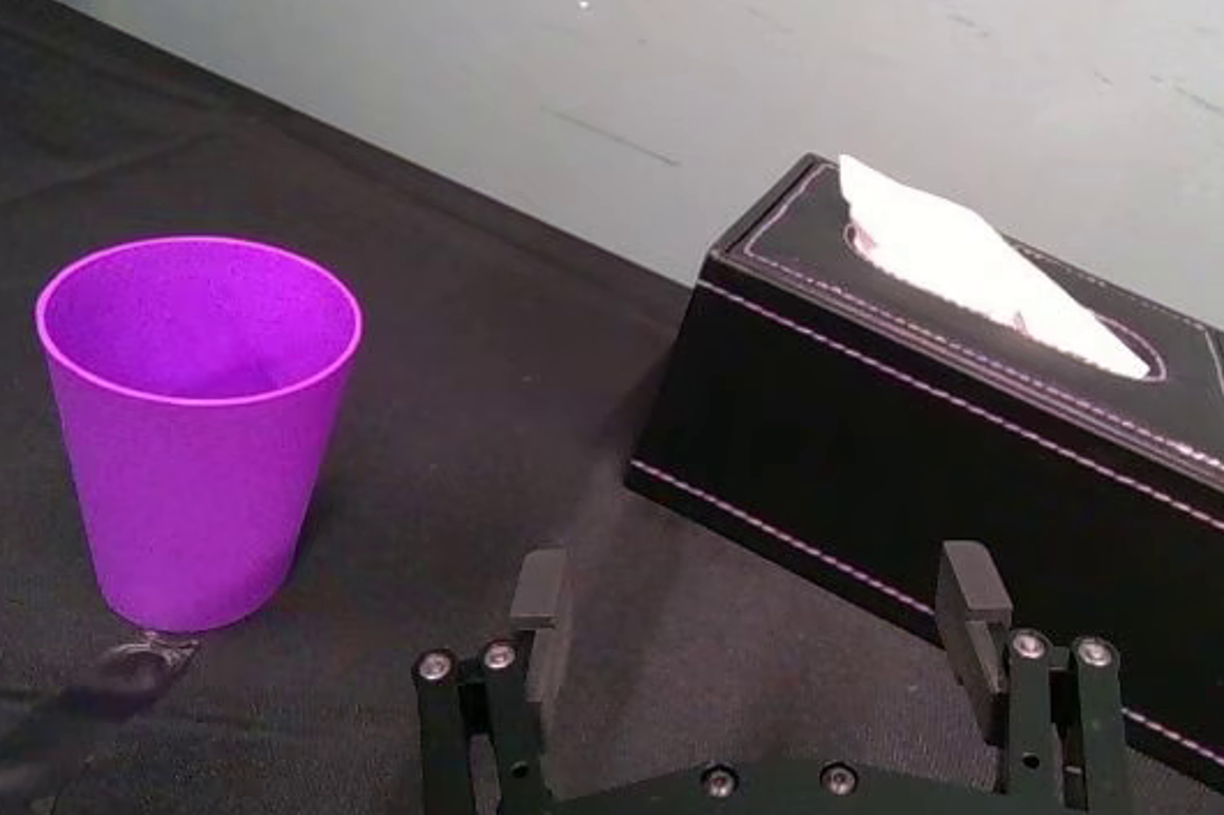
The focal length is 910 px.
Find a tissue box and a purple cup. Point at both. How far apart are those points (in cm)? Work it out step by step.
Tissue box: at (1213, 511), depth ~ 24.3 cm
Purple cup: at (197, 349), depth ~ 23.4 cm
Gap in the image plane ~ 27.2 cm
Depth gap = 24.3 - 23.4 = 0.9 cm
Distance = sqrt(gap in the image plane**2 + depth gap**2) = sqrt(27.2**2 + 0.9**2) = 27.2 cm
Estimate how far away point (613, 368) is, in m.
0.372
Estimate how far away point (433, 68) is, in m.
0.746
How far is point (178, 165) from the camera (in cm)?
40.1
